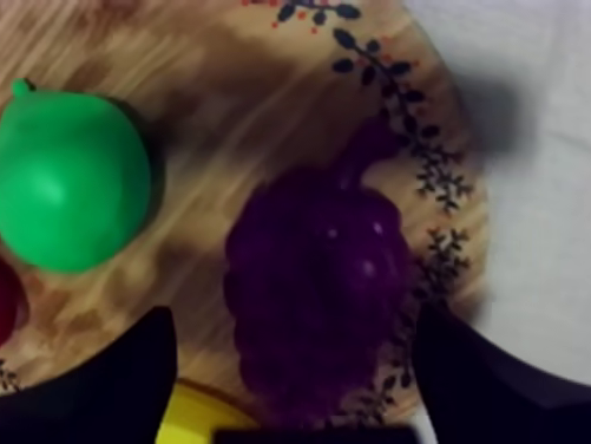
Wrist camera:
1. Pixel (228, 407) vs pixel (94, 217): is the first one nearer the camera? Answer yes or no.
No
2. How far back from the lens is pixel (505, 90)? Report lengths in cm.
16.5 centimetres
3. What's the distance from my viewpoint to pixel (199, 50)? Report lengths in cm.
17.1 centimetres
4. Find the distance between pixel (289, 160) and the camera. Report lengths in cm.
18.3 centimetres
5. What's the range from the camera to pixel (310, 157)? Report lengths in cm.
18.1 centimetres
6. depth of pixel (143, 47)
Report lengths in cm.
17.3 centimetres
